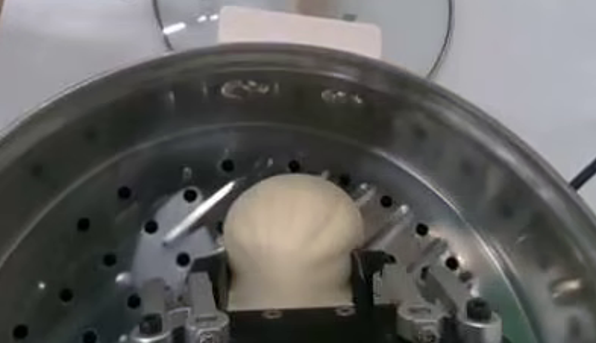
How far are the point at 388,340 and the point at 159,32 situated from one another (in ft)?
1.173

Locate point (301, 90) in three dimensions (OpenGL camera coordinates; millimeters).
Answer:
(1, 36, -220)

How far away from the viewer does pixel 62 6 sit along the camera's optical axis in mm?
428

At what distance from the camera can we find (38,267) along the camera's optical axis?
227 millimetres

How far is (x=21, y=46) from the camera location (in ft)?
1.358

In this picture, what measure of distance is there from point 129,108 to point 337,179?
0.113 m

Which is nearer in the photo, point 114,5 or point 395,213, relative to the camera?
point 395,213

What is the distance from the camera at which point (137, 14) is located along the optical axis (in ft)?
1.421

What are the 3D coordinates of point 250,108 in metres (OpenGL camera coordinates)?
(-0.023, 0.030, -0.235)

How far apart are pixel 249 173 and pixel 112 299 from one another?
0.089 meters

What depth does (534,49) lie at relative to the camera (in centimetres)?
46.9

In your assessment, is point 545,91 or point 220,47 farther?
point 545,91

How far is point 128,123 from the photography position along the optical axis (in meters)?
0.212

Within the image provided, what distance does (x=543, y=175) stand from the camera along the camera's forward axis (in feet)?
0.646

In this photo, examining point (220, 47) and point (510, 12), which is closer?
point (220, 47)

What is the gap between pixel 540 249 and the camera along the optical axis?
21.1cm

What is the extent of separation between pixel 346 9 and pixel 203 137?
0.253 metres

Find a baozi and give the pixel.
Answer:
[291, 234]
